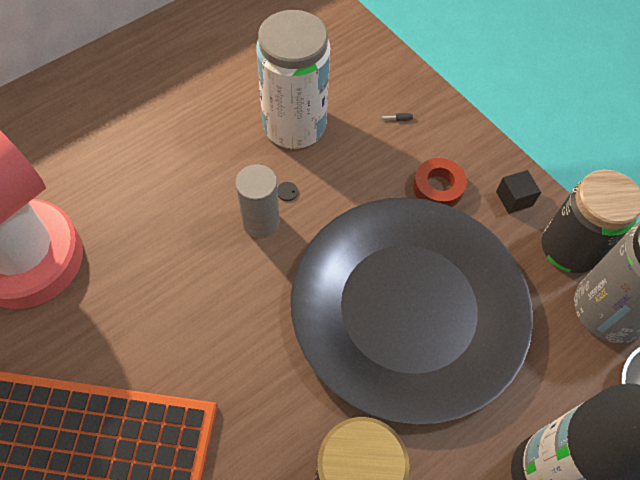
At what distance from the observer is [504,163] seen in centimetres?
79.1

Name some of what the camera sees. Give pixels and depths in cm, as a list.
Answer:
- jar [293, 77]: 67.5 cm
- plate [411, 310]: 69.5 cm

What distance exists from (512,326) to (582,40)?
56.99 inches

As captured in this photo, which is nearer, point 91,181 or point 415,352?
point 415,352

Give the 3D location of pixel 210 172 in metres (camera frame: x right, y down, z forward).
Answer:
(-0.130, -0.080, 0.774)

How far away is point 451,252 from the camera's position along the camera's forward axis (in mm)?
725

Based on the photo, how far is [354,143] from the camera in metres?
0.799

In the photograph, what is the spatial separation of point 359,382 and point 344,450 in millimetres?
129

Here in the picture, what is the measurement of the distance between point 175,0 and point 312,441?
0.622m

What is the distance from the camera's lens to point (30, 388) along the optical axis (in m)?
0.634

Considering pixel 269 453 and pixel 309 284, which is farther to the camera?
pixel 309 284

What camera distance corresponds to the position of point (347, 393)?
0.639m

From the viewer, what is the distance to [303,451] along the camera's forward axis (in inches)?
24.79

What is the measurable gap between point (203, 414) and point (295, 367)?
0.103 meters

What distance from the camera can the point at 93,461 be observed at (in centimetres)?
60.4

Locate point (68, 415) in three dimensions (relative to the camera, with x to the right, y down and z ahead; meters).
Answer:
(-0.240, 0.167, 0.623)

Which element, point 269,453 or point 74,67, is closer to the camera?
point 269,453

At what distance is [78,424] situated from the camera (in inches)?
24.39
